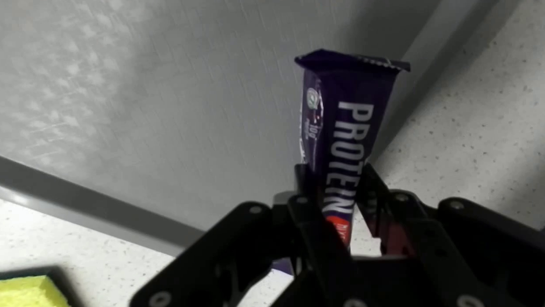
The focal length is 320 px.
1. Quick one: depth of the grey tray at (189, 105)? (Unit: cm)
About 21 cm.
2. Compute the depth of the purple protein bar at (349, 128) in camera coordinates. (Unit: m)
Close to 0.14 m.
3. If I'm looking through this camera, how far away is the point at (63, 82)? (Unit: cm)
Somewhere near 20 cm.
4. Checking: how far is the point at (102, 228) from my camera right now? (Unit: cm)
That's 23 cm.
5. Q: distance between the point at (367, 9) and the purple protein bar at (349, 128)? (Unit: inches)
About 4 in apart.
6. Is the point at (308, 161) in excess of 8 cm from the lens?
yes
